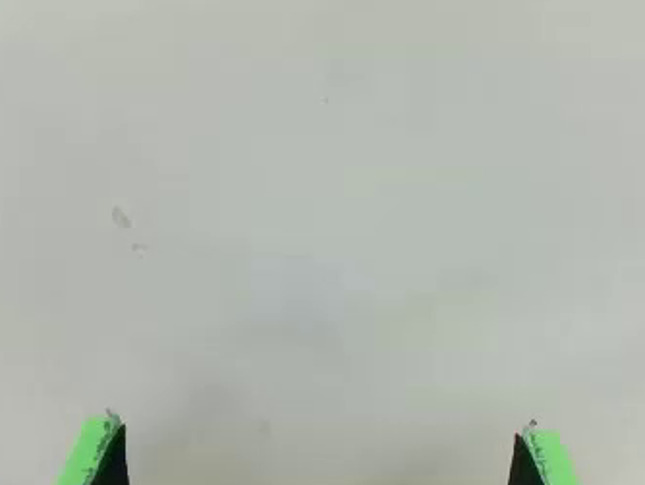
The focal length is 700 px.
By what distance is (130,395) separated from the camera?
24.0cm

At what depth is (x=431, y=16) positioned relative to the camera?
250 millimetres

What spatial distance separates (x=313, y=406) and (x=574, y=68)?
0.504 ft

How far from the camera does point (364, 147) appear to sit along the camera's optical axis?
24.5 cm

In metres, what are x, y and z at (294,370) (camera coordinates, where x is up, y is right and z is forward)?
(-0.043, -0.009, 0.236)

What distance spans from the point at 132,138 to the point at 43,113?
41mm

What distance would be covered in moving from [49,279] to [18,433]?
6.1 cm

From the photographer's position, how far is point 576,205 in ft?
0.770

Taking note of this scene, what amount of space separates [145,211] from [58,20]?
9.3 cm

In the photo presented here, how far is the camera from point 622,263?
23.0cm

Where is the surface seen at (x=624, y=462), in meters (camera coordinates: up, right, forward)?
(-0.075, 0.106, 0.221)

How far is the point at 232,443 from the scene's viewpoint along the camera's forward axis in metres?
0.234

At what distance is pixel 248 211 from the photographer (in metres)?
0.245

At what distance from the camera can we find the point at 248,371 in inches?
9.34

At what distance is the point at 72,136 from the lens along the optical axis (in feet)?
0.841

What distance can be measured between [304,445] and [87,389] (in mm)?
82

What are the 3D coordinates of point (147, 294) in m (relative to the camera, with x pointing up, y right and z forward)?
(-0.019, -0.062, 0.244)

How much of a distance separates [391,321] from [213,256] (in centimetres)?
6.6
